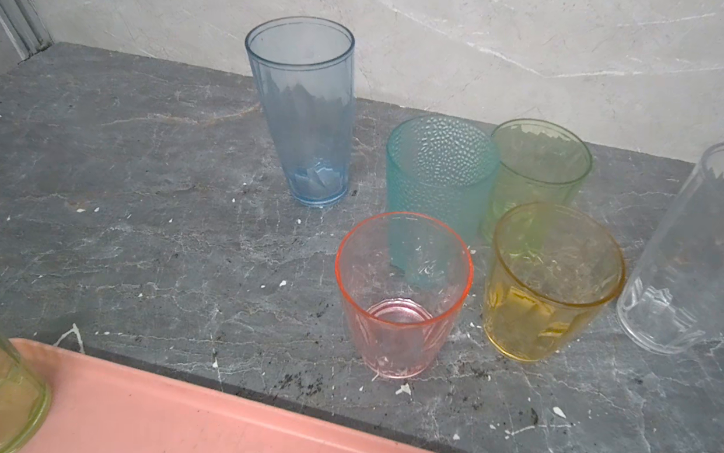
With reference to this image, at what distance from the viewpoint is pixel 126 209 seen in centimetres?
40.6

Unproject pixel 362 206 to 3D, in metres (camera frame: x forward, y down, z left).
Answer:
(0.403, -0.018, -0.001)

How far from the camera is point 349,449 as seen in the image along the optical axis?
248 mm

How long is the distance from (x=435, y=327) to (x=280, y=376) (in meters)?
0.132

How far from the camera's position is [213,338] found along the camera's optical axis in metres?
0.309

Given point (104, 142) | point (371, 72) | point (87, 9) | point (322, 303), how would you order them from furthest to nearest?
point (87, 9) → point (371, 72) → point (104, 142) → point (322, 303)

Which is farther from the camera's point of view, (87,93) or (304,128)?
(87,93)

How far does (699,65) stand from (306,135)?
17.03 inches

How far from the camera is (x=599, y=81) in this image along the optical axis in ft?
1.464

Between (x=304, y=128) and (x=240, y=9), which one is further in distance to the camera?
(x=240, y=9)

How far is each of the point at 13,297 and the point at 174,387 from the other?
170 millimetres

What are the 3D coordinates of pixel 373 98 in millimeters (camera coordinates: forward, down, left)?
(564, -166, -18)

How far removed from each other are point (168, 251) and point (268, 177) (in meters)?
0.119

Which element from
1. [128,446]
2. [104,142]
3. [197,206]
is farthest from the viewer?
[104,142]

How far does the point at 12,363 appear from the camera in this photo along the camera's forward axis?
25.0cm

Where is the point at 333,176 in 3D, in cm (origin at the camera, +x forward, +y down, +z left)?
(37.6, -4.2, 2.5)

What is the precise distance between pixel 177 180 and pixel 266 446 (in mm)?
282

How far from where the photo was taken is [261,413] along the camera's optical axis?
260 millimetres

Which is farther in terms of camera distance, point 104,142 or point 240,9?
point 240,9

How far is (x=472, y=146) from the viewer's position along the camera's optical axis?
0.294 meters

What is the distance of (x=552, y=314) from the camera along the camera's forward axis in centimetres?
22.1

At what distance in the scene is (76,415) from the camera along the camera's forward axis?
273 millimetres
